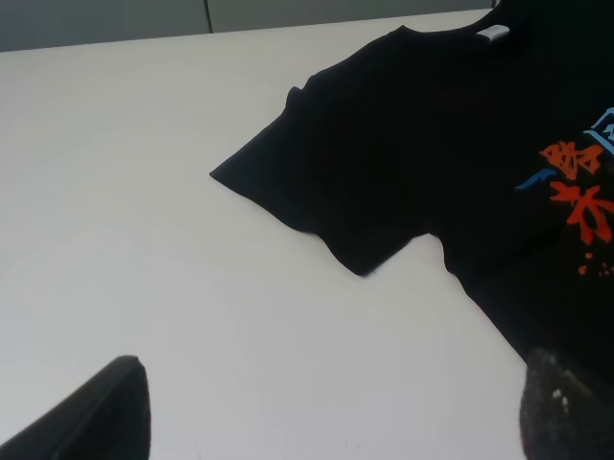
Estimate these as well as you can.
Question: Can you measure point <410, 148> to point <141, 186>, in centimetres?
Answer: 24.8 cm

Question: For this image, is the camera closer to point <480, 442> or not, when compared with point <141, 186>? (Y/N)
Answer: Y

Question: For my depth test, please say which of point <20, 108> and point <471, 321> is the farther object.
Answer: point <20, 108>

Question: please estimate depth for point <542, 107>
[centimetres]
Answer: 56.3 cm

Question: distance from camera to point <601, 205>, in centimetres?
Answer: 48.8 cm

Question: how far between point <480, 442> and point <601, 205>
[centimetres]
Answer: 23.1 cm

